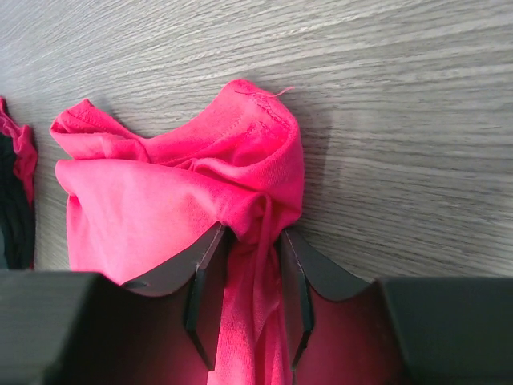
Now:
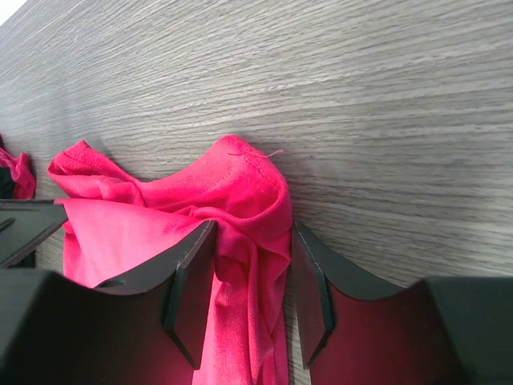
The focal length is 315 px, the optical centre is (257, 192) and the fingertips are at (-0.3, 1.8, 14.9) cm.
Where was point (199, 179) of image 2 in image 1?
[206, 130]
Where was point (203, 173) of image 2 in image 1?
[210, 124]
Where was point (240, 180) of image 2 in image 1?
[249, 128]
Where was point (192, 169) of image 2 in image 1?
[199, 120]
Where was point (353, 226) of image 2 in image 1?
[378, 183]
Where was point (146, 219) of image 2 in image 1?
[143, 173]
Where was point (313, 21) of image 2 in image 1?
out of view
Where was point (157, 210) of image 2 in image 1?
[158, 165]
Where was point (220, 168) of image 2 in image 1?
[229, 117]
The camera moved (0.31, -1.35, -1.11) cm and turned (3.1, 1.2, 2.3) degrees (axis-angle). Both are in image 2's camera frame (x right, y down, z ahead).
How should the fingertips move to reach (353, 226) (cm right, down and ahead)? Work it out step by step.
Same point in image 1: (378, 183)
Lens distortion: small
Corrected for the turn = (378, 183) rotated by (-3.1, -1.2, -2.3) degrees = (370, 195)
Parallax in y = 195 - 226 = -31 px
Pixels from centre = 195 - 192 = 3 px
Depth = (focal length * move down - pixels from centre * move ahead) / parallax = (315 * (-1.35) - 3 * (-1.11)) / (-31) = (-425.25 - (-3.33)) / (-31) = -421.92 / (-31) = 13.6 cm
Right of the camera = (x - centre x) * depth / focal length = (353 - 257) * 13.6 / 315 = 4.1 cm
Down from the camera = (y - centre y) * depth / focal length = (226 - 192) * 13.6 / 315 = 1.5 cm
Offset = (right, down, depth) - fingertips = (4.1, 1.5, 13.6) - (-0.3, 1.8, 14.9) = (4.4, -0.3, -1.3) cm
Between the fingers? maybe
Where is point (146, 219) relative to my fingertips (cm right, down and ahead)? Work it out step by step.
Same point in image 1: (143, 173)
Lens distortion: small
Corrected for the turn = (143, 173) rotated by (-3.1, -1.2, -2.3) degrees = (135, 195)
Parallax in y = 195 - 219 = -24 px
Pixels from centre = 195 - 192 = 3 px
Depth = (focal length * move down - pixels from centre * move ahead) / parallax = (315 * (-1.35) - 3 * (-1.11)) / (-24) = (-425.25 - (-3.33)) / (-24) = -421.92 / (-24) = 17.6 cm
Right of the camera = (x - centre x) * depth / focal length = (146 - 257) * 17.6 / 315 = -6.2 cm
Down from the camera = (y - centre y) * depth / focal length = (219 - 192) * 17.6 / 315 = 1.5 cm
Offset = (right, down, depth) - fingertips = (-6.2, 1.5, 17.6) - (-0.3, 1.8, 14.9) = (-5.9, -0.3, 2.7) cm
Between the fingers? no
